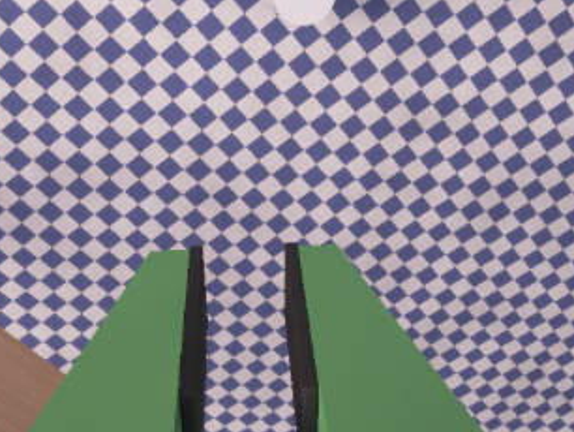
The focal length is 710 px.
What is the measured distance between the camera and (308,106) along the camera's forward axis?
50.5cm

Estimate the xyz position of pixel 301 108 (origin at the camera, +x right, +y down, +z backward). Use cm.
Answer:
(1.0, -7.7, -50.5)

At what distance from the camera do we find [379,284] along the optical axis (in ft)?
1.97

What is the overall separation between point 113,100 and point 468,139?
0.850 feet

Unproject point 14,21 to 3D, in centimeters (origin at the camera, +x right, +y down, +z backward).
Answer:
(-17.6, -12.5, -44.8)

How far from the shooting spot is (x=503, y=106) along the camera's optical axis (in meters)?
0.52

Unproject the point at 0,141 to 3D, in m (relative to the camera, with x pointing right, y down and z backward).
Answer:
(-0.202, -0.052, -0.491)

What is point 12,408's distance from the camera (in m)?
1.46

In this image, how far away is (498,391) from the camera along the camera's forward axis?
2.249ft

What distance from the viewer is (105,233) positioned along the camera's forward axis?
1.780 feet

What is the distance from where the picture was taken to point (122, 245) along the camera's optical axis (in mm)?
550

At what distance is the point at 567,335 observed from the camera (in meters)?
0.66

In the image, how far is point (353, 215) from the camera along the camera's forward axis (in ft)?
1.83
